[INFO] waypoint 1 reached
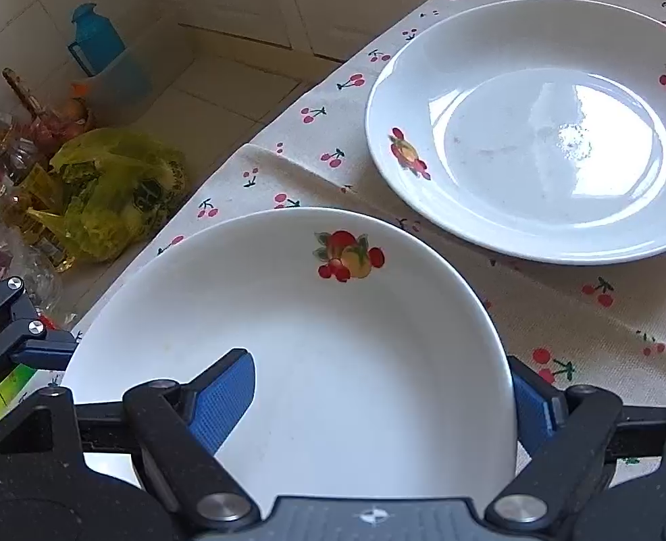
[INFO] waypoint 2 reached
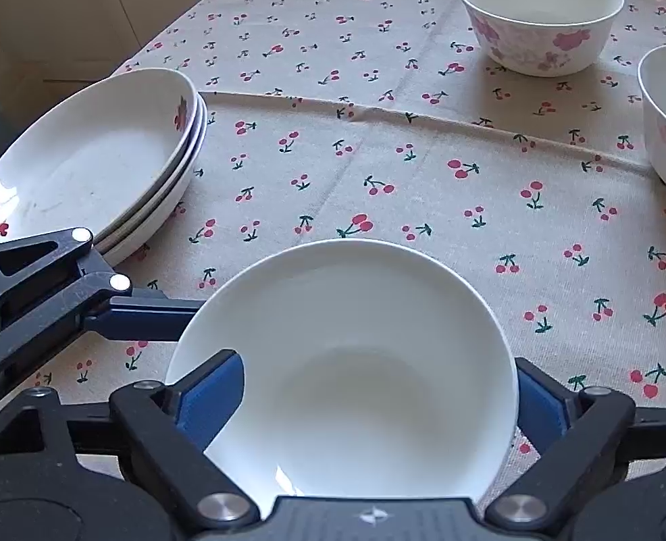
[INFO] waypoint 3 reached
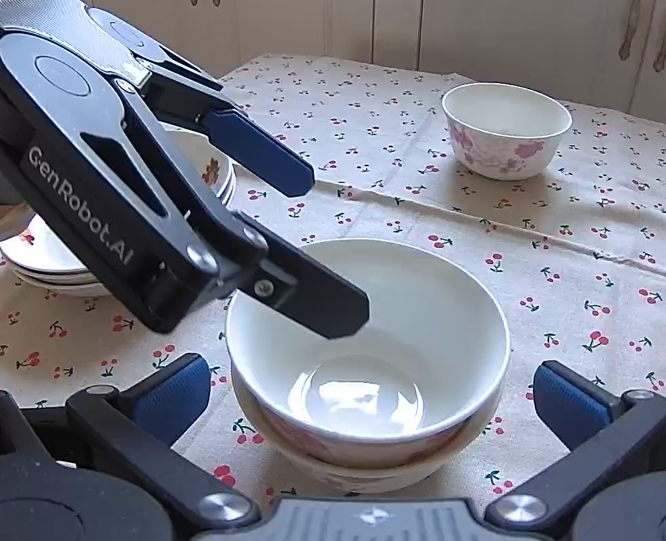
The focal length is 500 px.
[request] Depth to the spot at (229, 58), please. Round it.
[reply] 96 centimeters
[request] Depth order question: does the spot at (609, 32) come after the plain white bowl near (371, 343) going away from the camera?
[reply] yep
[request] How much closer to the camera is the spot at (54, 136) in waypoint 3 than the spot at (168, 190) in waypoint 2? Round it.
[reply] 16 centimeters
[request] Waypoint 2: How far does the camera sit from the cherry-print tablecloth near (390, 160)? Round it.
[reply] 27 centimeters
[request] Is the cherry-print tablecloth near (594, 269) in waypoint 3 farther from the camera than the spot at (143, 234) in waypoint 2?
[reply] yep
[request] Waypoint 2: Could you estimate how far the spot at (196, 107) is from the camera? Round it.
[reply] 26 centimeters
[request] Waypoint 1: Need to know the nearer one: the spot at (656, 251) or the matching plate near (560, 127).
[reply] the spot at (656, 251)
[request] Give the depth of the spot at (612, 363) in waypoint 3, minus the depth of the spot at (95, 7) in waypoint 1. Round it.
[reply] -99 centimeters
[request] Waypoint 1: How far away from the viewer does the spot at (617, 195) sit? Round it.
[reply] 19 centimeters
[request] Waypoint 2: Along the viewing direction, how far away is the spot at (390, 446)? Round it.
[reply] 14 centimeters
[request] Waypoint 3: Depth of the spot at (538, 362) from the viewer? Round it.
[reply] 25 centimeters
